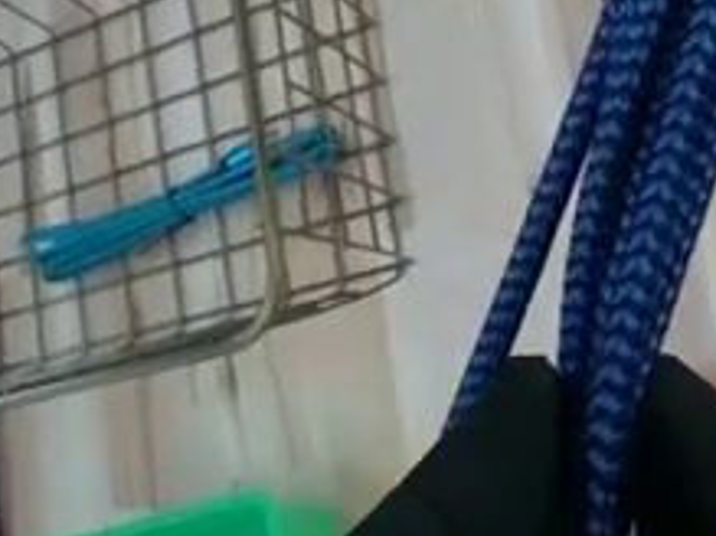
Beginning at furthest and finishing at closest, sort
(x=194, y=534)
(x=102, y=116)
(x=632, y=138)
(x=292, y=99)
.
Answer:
(x=102, y=116), (x=292, y=99), (x=194, y=534), (x=632, y=138)

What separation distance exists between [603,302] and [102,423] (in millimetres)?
440

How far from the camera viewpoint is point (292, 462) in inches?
17.74

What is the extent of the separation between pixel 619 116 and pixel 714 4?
0.041 ft

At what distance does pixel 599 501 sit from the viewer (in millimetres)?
92

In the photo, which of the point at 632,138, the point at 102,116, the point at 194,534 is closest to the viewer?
the point at 632,138

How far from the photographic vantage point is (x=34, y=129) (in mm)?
543

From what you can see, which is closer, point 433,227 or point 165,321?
point 433,227

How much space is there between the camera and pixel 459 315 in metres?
0.413

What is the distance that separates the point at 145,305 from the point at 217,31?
128mm

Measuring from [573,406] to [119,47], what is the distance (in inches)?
17.99

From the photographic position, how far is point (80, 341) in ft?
1.694

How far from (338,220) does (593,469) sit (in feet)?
1.159

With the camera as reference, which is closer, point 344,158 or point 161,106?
point 344,158

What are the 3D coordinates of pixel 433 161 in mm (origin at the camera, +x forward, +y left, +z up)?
(423, -31, 43)

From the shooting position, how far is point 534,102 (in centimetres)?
40.1

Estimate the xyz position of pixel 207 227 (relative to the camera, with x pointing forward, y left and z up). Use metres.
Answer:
(0.482, 0.064, 0.019)

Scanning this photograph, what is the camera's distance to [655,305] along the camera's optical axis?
0.091 m

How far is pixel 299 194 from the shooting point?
1.482ft

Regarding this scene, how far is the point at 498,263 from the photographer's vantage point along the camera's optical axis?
405mm

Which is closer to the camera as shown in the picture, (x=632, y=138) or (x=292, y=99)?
(x=632, y=138)

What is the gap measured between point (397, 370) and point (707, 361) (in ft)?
0.412

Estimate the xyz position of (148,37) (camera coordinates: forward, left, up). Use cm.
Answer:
(50.7, 9.5, 10.8)
